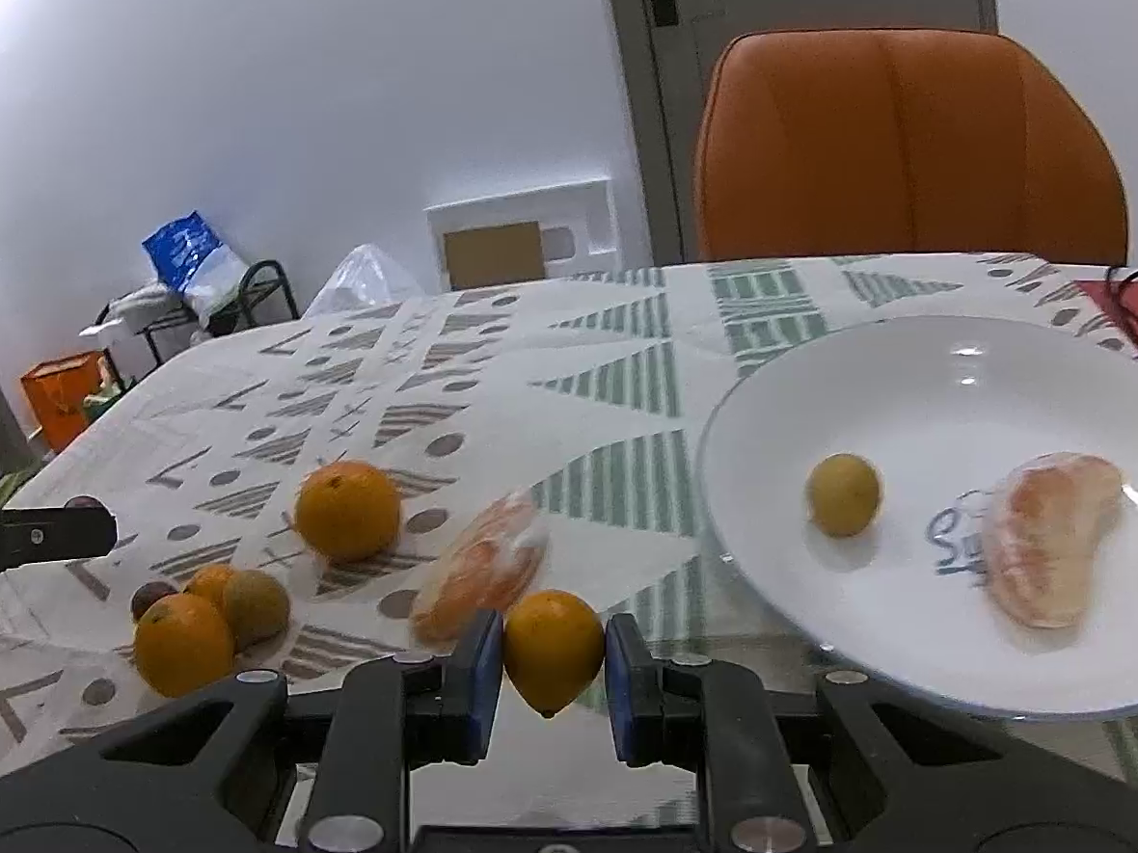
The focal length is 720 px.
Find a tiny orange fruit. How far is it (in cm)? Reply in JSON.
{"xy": [347, 503], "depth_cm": 26.6}
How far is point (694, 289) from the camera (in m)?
0.435
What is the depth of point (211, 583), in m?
0.252
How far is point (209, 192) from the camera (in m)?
1.731
